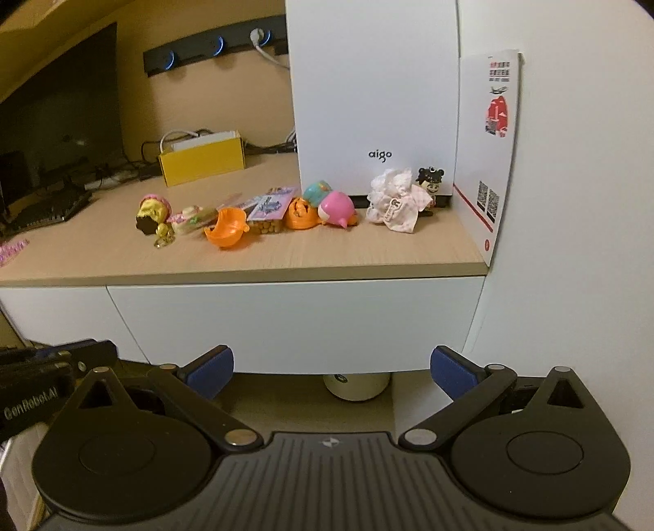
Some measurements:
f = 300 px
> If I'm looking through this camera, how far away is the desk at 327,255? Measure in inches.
11.8 inches
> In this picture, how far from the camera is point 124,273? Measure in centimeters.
30.3 centimeters
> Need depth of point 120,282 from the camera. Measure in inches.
12.1 inches
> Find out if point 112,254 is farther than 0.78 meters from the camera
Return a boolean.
false
